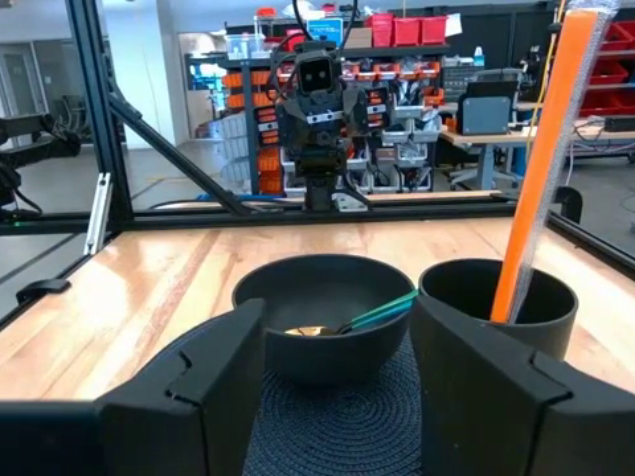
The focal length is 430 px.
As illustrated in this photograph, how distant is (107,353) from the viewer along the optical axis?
40.6cm

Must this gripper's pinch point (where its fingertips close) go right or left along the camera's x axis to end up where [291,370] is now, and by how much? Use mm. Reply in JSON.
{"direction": "left", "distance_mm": 23}

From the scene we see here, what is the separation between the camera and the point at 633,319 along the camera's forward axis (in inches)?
17.39

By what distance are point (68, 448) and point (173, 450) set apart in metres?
0.02

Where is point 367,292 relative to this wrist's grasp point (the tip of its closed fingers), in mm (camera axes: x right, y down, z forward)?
(41, 32, 293)

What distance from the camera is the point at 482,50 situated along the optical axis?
4520 mm

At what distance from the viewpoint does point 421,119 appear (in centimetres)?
221.8

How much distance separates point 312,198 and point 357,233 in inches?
4.16

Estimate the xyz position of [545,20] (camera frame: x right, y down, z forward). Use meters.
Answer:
(2.310, -2.208, 4.449)

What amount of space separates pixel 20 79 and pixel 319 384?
5.86 m

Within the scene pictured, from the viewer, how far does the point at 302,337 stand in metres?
0.28

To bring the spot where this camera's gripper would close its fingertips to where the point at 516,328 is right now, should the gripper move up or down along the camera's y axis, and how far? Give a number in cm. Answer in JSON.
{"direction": "down", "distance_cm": 2.0}

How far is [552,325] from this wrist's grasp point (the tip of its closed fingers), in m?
0.13

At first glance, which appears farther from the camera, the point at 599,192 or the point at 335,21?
the point at 599,192

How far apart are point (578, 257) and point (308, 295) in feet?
1.31

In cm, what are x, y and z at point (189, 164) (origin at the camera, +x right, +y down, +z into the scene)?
(-21.9, -12.6, 72.4)

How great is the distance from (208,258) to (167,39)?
514.8 centimetres

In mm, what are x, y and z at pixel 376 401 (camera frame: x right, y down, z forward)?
(45, 127, 334)

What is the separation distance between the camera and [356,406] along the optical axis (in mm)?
328

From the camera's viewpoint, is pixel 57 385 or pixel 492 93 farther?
pixel 492 93

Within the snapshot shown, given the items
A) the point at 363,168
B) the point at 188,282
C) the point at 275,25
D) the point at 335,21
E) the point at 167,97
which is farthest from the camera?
the point at 167,97

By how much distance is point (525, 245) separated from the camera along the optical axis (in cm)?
16.5

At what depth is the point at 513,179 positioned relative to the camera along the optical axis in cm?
380.8

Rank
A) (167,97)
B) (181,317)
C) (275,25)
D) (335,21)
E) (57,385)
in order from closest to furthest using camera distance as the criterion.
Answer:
(57,385) < (181,317) < (335,21) < (275,25) < (167,97)

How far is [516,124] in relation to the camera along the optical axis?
2.38 meters

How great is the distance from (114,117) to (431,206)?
0.56m

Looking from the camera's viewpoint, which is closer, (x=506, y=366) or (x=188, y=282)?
(x=506, y=366)
